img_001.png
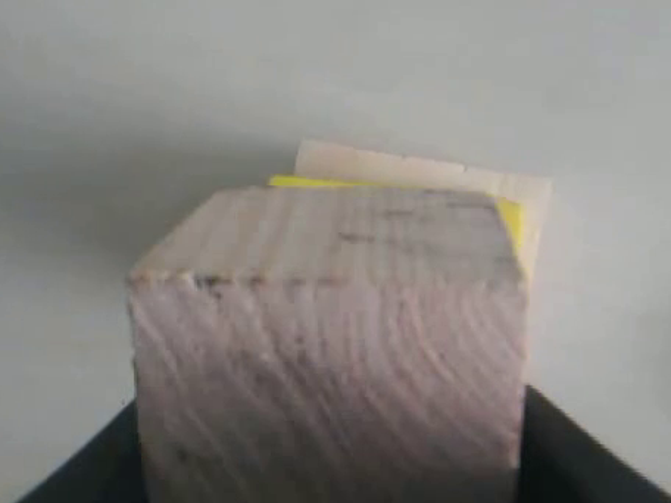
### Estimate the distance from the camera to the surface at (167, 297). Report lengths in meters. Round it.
0.09 meters.

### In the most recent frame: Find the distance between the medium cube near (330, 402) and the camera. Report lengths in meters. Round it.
0.09 meters.

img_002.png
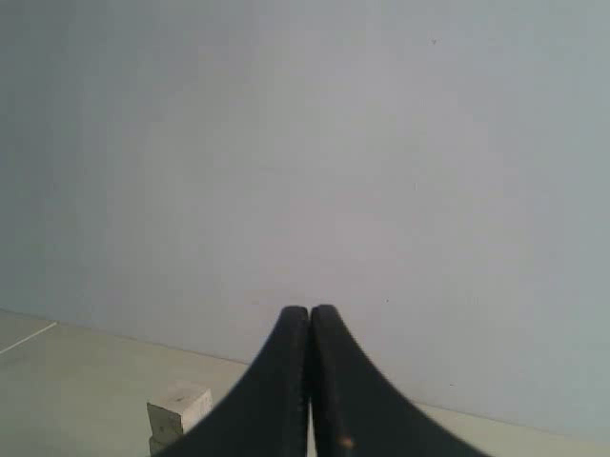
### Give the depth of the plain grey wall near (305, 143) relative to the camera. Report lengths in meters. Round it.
0.66 meters.

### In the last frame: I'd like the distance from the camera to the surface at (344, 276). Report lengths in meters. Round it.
0.70 meters.

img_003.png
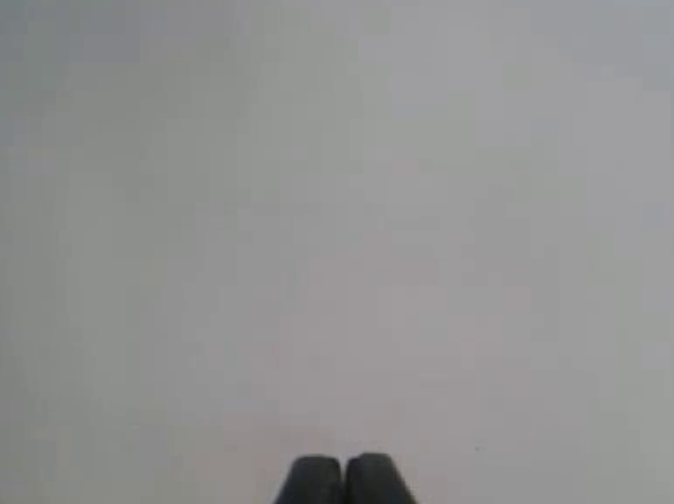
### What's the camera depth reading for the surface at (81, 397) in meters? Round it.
0.83 meters.

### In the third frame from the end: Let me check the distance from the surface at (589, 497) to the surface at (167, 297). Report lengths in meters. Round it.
0.05 meters.

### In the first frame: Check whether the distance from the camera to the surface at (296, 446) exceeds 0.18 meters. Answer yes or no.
No.

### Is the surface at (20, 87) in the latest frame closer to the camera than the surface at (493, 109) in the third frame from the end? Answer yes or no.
No.

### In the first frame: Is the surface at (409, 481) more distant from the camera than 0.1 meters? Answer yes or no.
No.

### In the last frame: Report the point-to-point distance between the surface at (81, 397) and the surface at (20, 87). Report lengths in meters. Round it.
0.29 meters.

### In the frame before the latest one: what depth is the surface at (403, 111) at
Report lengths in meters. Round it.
0.60 meters.

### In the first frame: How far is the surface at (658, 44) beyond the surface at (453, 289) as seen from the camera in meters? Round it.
0.19 meters.

